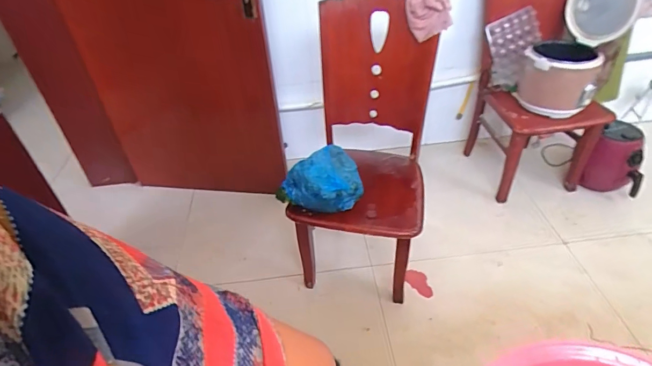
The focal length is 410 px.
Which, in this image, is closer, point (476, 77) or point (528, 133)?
point (528, 133)

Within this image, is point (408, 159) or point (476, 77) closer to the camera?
point (408, 159)

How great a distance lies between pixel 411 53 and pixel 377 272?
35.74 inches

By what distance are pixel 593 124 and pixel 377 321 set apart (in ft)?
4.075

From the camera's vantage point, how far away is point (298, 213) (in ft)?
4.437

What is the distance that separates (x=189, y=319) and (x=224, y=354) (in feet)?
0.081

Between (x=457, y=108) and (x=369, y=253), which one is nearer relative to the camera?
(x=369, y=253)

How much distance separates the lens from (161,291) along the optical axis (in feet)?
0.584

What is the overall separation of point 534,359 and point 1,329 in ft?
1.674

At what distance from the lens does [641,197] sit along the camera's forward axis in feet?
6.326

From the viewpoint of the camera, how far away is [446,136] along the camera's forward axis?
7.912 feet

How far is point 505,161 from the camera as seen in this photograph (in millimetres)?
1924

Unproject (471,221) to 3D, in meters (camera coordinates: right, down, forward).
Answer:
(0.681, 0.182, 1.909)

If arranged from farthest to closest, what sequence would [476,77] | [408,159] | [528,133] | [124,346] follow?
[476,77], [528,133], [408,159], [124,346]

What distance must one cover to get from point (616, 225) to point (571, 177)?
29.8 cm

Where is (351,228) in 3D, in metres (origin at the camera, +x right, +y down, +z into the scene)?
(0.080, 0.142, 1.277)

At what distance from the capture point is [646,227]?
1840 mm

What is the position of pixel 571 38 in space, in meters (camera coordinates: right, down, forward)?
(1.049, -0.618, 1.745)

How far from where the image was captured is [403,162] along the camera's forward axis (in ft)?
5.053

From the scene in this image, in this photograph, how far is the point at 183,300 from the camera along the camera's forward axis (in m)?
0.191

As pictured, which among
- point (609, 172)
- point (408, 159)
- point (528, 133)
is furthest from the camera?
point (609, 172)

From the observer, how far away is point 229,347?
19.6 cm

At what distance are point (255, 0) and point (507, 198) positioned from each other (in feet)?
4.840
